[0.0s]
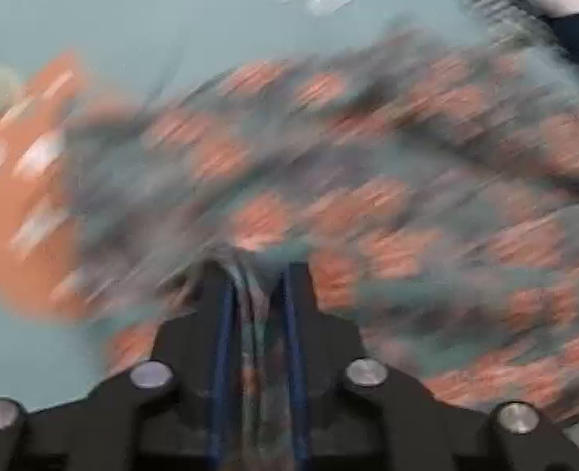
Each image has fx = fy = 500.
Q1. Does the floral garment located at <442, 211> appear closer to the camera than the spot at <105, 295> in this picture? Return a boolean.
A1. false

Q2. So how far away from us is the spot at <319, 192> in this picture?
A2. Somewhere near 188 mm.

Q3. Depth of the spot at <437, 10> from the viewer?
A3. Roughly 346 mm.

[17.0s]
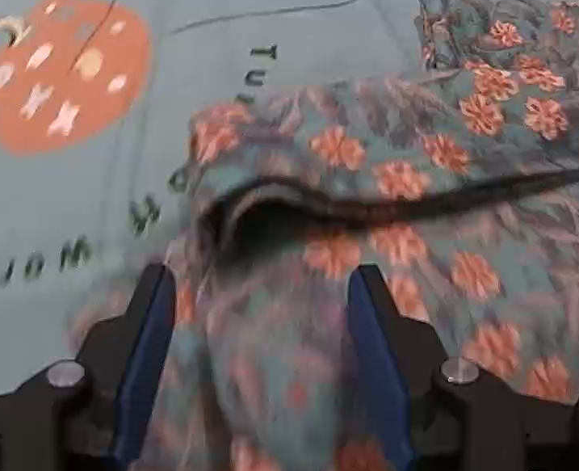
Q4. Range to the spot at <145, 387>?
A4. It's 86 mm away.

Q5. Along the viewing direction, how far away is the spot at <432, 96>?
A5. 182 mm from the camera.

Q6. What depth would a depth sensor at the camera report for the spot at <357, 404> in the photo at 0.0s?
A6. Approximately 77 mm.

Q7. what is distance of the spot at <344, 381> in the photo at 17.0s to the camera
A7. It's 117 mm away.

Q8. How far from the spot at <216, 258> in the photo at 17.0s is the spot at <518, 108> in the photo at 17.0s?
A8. 136 mm or so.

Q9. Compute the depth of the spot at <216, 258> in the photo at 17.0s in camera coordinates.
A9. The camera is 144 mm from the spot at <216, 258> in the photo at 17.0s.

